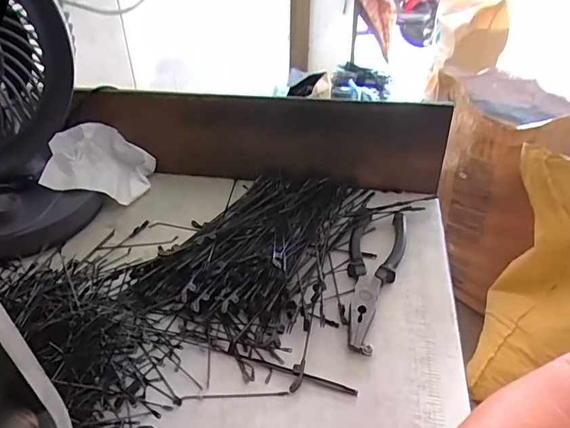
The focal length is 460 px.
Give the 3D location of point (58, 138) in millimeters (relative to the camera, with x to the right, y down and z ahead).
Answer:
(-278, -92, 555)

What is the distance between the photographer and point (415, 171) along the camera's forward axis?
1.843 feet

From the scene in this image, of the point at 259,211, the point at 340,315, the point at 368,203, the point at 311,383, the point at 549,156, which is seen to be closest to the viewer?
the point at 311,383

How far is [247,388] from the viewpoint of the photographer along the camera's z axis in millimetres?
360

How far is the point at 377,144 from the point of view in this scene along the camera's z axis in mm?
546

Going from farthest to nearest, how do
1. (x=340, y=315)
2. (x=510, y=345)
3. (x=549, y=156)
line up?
1. (x=510, y=345)
2. (x=549, y=156)
3. (x=340, y=315)

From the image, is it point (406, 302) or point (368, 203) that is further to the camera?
point (368, 203)

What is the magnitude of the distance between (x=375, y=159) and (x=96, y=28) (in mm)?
597

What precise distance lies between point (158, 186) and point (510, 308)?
949 mm

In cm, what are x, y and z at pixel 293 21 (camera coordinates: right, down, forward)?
(4.4, -96.6, 230.0)

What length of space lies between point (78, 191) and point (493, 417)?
450mm

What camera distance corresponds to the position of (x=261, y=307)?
0.410 m

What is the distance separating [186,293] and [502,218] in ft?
3.103

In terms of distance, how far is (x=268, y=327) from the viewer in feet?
1.277

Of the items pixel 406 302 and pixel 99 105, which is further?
pixel 99 105

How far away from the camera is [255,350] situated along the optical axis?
1.254 feet

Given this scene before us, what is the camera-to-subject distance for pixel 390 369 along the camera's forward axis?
37.3cm

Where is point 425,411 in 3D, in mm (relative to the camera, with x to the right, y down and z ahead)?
(105, 147, 345)

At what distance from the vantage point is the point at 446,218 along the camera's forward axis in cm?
121.0

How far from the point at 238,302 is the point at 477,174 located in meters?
0.842

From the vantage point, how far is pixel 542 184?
2.926 ft

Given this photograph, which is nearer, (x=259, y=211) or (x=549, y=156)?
(x=259, y=211)
